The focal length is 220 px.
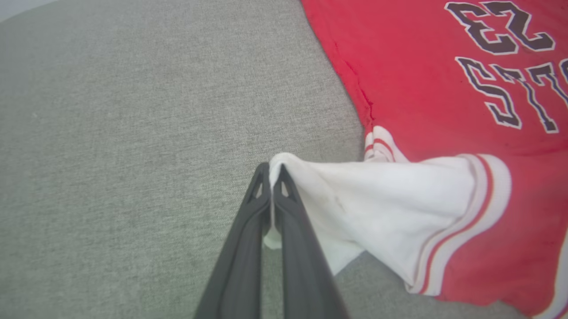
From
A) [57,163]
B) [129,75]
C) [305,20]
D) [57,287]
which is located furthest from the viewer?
[305,20]

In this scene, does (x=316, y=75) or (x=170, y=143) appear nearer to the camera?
(x=170, y=143)

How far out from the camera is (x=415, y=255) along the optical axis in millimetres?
107

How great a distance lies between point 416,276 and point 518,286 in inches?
2.29

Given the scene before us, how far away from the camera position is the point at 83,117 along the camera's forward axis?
0.156 meters

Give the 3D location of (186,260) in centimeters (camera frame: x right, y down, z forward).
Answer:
(-5.4, 5.9, 11.6)

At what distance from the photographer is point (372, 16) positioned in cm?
20.4

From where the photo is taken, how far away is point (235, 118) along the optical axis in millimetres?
152

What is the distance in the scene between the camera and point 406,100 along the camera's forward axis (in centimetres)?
15.7

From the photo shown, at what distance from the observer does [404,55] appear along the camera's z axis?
17.8 cm

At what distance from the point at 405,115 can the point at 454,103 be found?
4.2 centimetres

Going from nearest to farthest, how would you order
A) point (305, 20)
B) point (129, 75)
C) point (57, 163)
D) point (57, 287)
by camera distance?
1. point (57, 287)
2. point (57, 163)
3. point (129, 75)
4. point (305, 20)

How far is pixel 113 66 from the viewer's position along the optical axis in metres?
0.182

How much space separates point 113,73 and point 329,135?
0.186 m

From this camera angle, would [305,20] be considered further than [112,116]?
Yes

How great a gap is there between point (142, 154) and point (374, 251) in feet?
0.495

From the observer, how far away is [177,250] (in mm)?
118

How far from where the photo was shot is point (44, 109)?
163mm

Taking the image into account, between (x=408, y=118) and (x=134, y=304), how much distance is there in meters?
0.199

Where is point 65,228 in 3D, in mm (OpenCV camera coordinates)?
(-130, 45, 121)

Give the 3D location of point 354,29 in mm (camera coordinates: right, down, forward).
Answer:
(64, -112, 194)

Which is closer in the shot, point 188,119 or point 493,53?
point 188,119

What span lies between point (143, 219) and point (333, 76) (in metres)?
0.162
